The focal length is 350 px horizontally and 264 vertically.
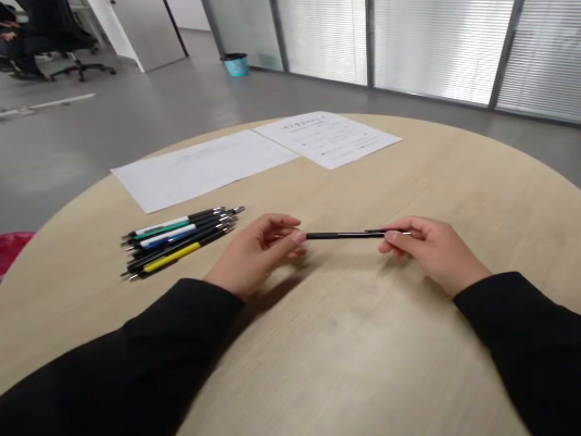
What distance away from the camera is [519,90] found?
2.262 meters

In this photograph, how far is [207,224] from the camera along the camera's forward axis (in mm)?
564

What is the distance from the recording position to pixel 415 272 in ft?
1.464

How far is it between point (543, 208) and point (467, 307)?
0.278 m

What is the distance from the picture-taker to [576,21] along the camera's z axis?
3185 mm

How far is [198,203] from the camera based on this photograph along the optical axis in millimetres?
624

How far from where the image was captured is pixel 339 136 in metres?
0.752

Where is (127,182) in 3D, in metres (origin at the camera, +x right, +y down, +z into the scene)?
(-0.293, -0.093, 0.701)

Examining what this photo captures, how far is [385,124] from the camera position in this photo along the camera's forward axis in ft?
2.576

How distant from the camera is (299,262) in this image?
0.487m

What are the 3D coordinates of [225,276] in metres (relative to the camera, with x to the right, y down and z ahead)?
(-0.063, 0.075, 0.405)

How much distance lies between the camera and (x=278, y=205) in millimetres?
589

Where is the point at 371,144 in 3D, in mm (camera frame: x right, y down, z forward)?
(170, -205, 706)
